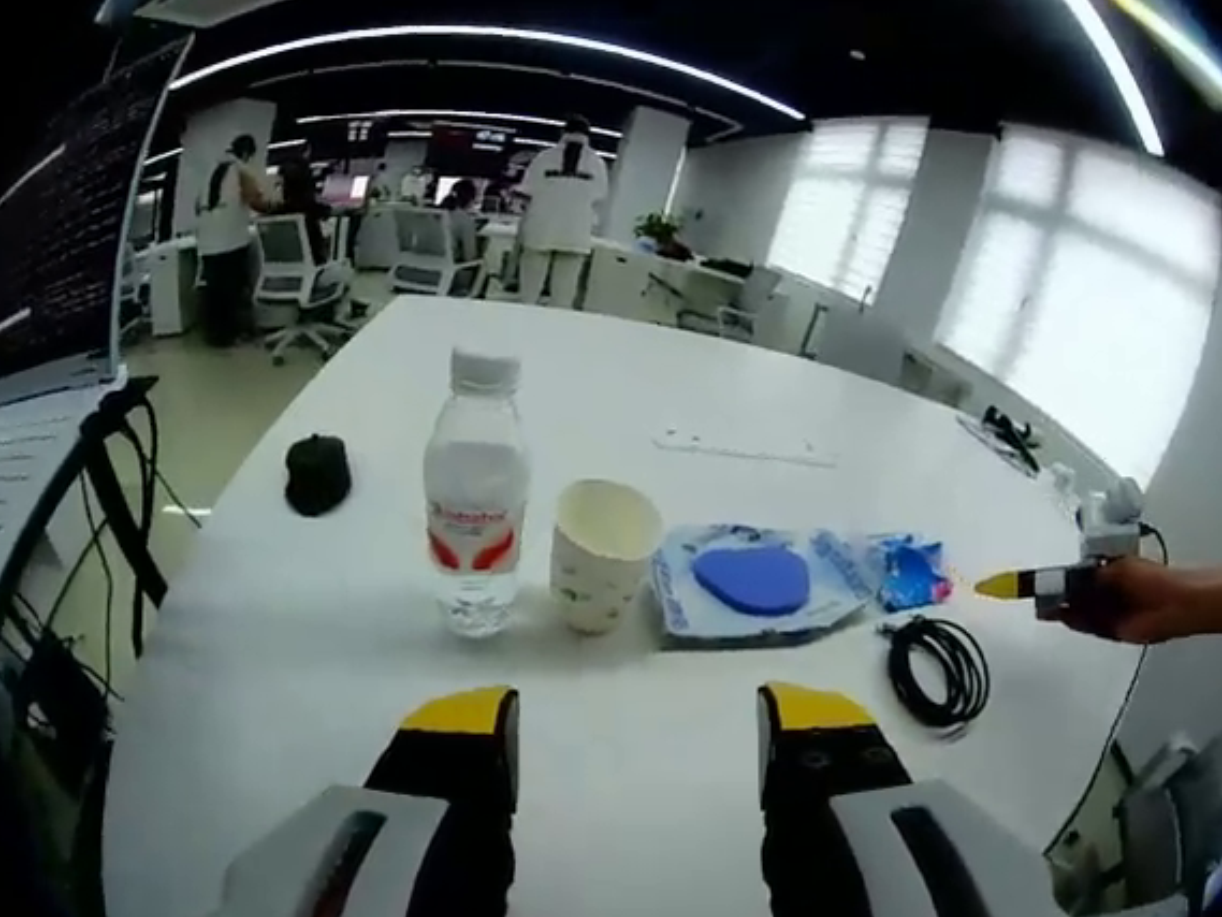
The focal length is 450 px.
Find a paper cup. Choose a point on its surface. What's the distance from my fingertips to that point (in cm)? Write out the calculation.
Where the fingertips would meet: pixel (629, 666), depth ≈ 12.4 cm
Paper cup: pixel (611, 527), depth ≈ 27.8 cm
Ahead = object depth − fingertip depth = 27.8 − 12.4 = 15.4 cm
Right of the fingertips ≈ -1.4 cm
Down from the fingertips ≈ -2.9 cm
Total distance = √(ahead² + right² + down²) = √(15.4² + (-1.4)² + (-2.9)²) = 15.7 cm
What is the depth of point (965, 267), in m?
2.18
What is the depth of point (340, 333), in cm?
229.5
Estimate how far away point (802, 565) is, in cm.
38.9
